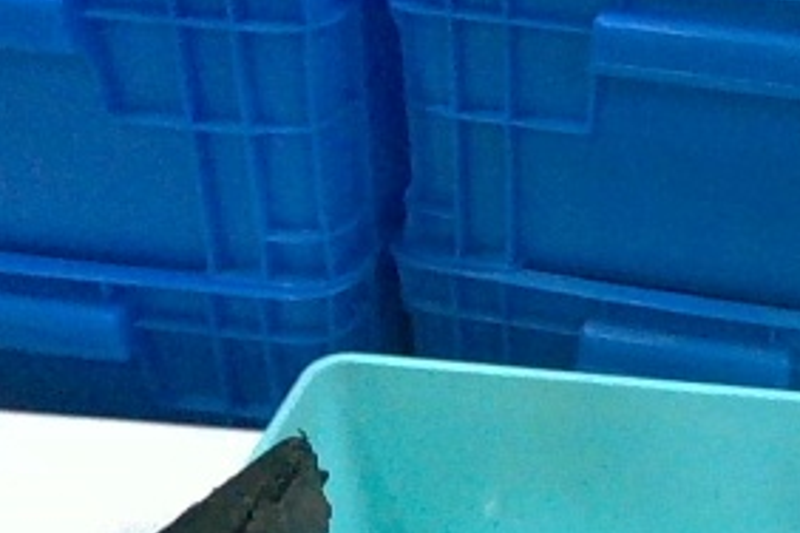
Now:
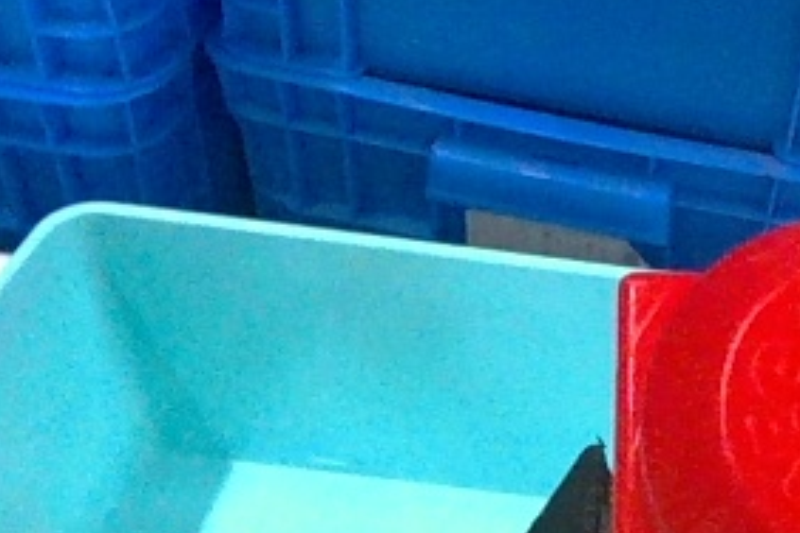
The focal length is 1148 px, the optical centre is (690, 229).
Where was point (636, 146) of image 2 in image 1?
[758, 316]
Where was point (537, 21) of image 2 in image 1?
[672, 213]
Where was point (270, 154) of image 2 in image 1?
[438, 341]
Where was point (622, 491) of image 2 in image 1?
on the gripper
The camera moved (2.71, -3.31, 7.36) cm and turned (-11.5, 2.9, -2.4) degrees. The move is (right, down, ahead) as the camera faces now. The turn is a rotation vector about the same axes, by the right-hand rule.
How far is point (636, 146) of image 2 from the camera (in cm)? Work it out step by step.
Same point in image 1: (758, 316)
Lens distortion: small
Without the rotation = (758, 316) rotated by (11.5, -2.9, 2.4) degrees = (701, 86)
Shift in x = 701 − 636 = 65 px
Pixels from centre = 701 − 690 = 11 px
Depth = (focal length × move right − pixels from centre × move ahead) ÷ shift = (1148 × 2.71 − 11 × 7.36) ÷ 65 = (3111.08 − 80.96) ÷ 65 = 3030.12 ÷ 65 = 46.6 cm
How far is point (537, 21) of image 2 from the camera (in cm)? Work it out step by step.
Same point in image 1: (672, 213)
Lens distortion: small
Without the rotation = (672, 213) rotated by (11.5, -2.9, 2.4) degrees = (618, -24)
Shift in x = 618 − 537 = 81 px
Pixels from centre = 618 − 690 = -72 px
Depth = (focal length × move right − pixels from centre × move ahead) ÷ shift = (1148 × 2.71 − (-72) × 7.36) ÷ 81 = (3111.08 − (-529.92)) ÷ 81 = 3641 ÷ 81 = 45.0 cm
